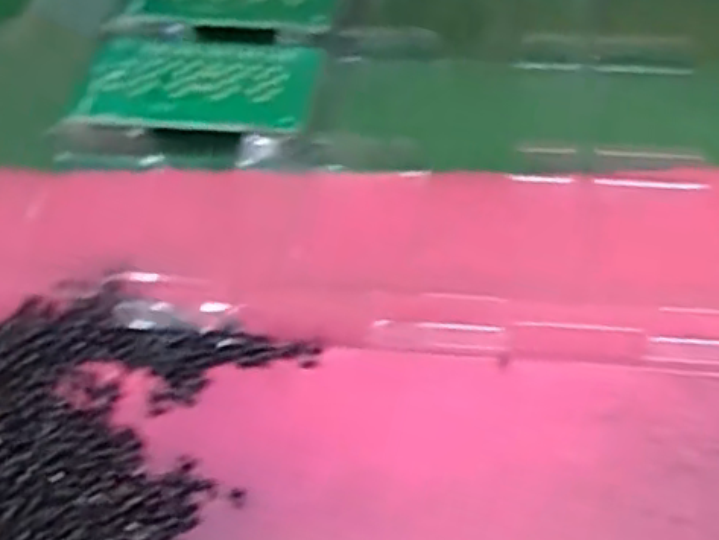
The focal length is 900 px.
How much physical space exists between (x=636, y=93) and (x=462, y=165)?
84 millimetres

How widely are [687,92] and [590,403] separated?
156 mm

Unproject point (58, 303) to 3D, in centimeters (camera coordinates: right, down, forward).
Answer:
(-11.6, 1.3, 35.9)

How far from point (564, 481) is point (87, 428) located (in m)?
0.169

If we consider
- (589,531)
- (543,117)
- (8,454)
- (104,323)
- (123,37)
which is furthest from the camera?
(123,37)

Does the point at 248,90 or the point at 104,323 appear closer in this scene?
the point at 104,323

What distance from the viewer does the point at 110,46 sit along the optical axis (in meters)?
0.434

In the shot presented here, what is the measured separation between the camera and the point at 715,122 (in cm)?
36.8

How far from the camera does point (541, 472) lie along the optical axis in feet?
0.975

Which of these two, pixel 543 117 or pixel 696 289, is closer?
pixel 696 289

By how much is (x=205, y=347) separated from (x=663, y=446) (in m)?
0.168

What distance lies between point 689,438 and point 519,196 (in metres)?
0.118

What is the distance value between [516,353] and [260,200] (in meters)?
0.130

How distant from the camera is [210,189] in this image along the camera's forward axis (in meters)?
0.389

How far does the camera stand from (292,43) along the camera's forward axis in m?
0.424

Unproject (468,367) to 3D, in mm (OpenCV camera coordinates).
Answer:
(40, 35, 321)

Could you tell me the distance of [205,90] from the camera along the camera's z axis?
410 mm

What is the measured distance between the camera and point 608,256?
1.102 ft

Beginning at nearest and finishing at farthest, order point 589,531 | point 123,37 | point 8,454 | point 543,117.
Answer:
1. point 589,531
2. point 8,454
3. point 543,117
4. point 123,37

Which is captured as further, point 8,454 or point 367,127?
point 367,127

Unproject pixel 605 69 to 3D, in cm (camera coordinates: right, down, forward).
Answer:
(11.0, -9.0, 39.4)

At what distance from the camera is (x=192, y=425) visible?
327mm

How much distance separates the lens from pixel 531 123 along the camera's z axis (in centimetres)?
38.6
